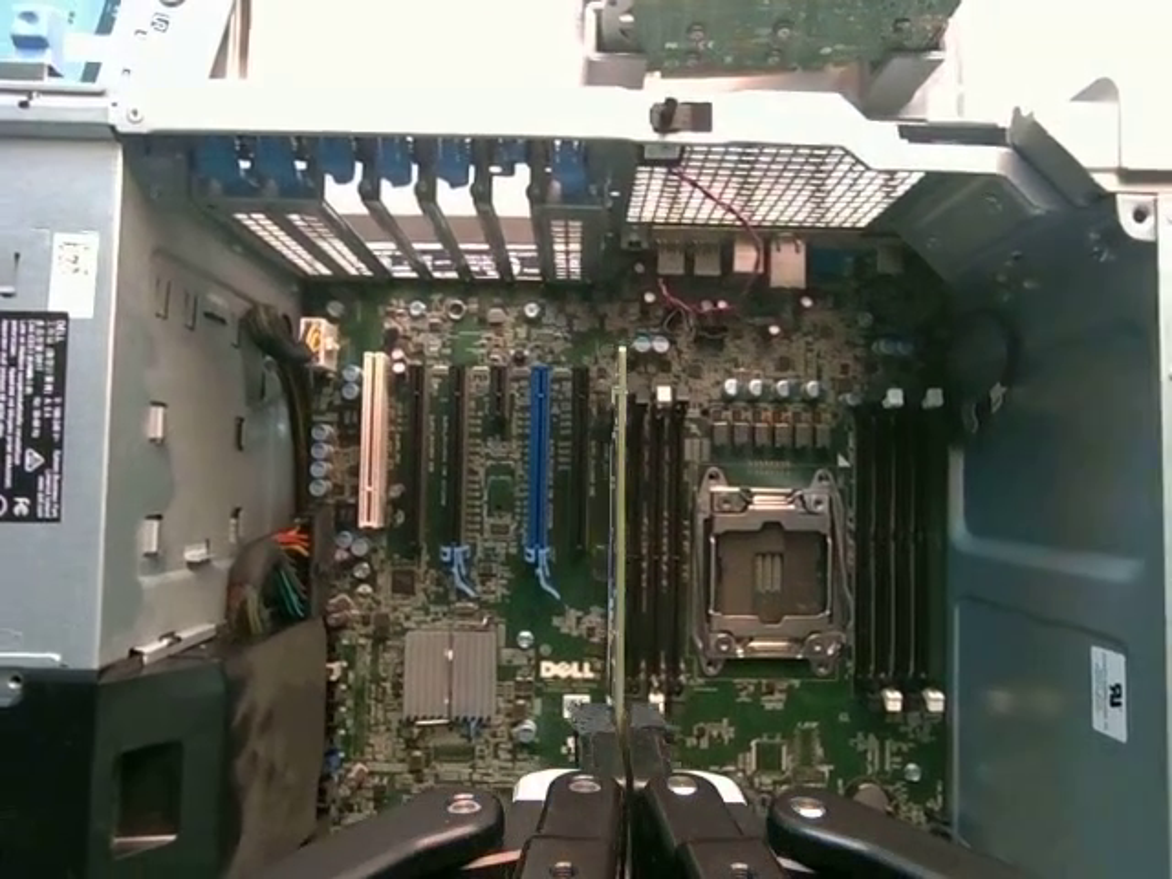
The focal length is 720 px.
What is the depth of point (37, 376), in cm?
21.8
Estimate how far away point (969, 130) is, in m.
0.237
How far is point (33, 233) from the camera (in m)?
0.220
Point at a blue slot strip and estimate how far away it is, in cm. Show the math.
Pixel: (539, 379)
Edge pixels: (533, 367), (542, 588)
Size in the image = √((542 − 533)² + (588 − 367)²) = 221 px
Real size ≈ 10.8 cm
Depth = focal length × real size / size in the image = 720 × 10.8 / 221 = 35.2 cm
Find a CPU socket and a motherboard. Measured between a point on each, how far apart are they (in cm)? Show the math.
CPU socket: pixel (766, 572), depth ≈ 36.1 cm
Motherboard: pixel (782, 517), depth ≈ 35.7 cm
Offset across the image ≈ 2.9 cm
Depth offset = 36.1 − 35.7 = 0.4 cm
Total distance = √(offset across the image² + depth offset²) = √(2.9² + 0.4²) = 2.9 cm
